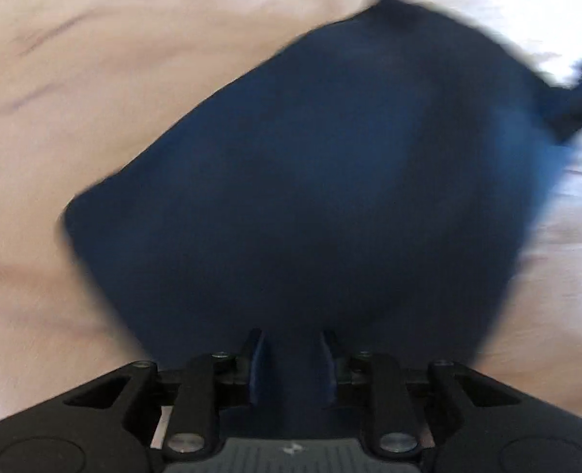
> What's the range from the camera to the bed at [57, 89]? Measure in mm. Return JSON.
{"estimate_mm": 307}
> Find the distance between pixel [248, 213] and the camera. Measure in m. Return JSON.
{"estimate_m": 0.171}
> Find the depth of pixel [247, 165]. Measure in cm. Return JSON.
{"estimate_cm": 18.2}
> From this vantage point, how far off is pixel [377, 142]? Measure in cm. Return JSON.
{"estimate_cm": 18.1}
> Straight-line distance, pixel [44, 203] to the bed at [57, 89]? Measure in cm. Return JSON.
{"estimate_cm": 15.8}
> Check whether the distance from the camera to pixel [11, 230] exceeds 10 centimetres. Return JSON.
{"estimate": true}
